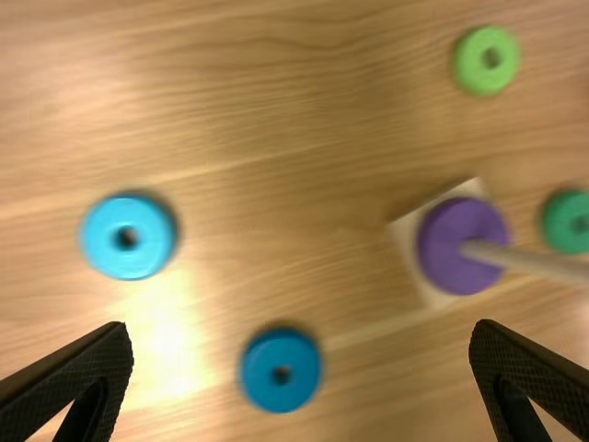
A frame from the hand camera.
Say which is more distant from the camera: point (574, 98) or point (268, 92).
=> point (574, 98)
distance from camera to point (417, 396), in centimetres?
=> approximately 32.1 cm
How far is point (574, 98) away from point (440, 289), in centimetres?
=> approximately 21.9 cm
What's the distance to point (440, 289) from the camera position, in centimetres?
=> approximately 28.9 cm
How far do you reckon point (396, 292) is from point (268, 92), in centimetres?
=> approximately 19.5 cm
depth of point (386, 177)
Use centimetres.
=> approximately 29.9 cm
